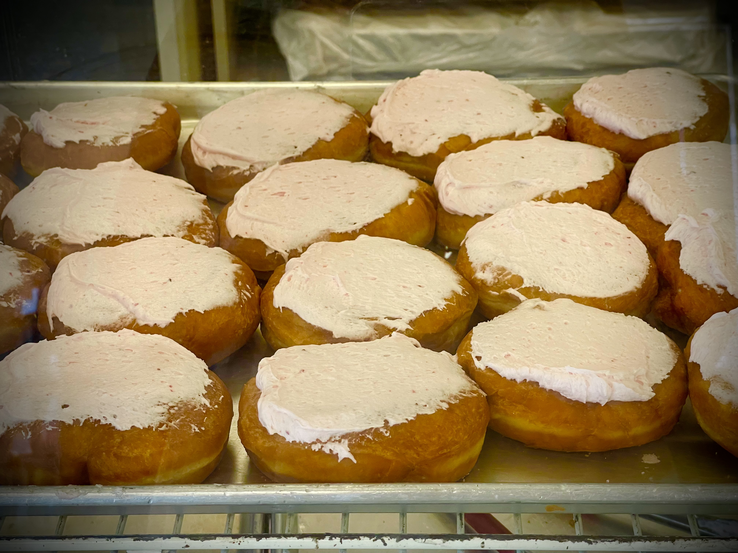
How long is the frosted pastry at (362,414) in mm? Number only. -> 98
